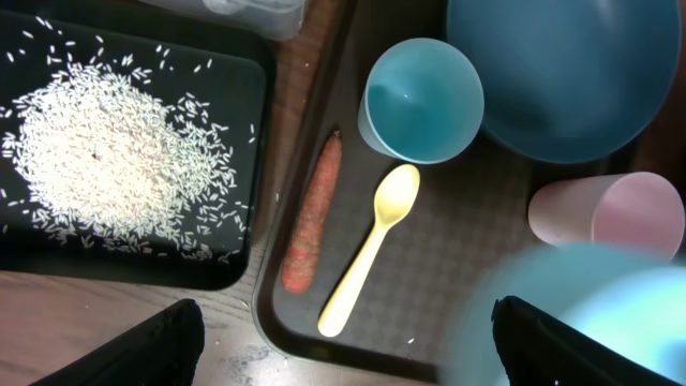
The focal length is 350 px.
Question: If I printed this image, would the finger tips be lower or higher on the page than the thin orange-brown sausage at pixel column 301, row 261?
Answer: Lower.

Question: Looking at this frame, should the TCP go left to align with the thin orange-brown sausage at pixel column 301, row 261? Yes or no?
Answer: Yes.

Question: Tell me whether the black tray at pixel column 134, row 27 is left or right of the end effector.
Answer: left

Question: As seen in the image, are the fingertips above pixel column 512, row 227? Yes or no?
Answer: No.

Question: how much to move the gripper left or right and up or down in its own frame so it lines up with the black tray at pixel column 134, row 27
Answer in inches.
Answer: 6.2 left / 2.8 up

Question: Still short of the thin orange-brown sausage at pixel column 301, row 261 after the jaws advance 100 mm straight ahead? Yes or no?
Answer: Yes.

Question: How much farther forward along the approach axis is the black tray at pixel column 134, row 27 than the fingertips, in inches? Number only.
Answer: 8.5

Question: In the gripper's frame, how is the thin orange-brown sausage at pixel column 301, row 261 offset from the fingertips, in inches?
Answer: 1.3 left / 3.6 down / 5.8 forward

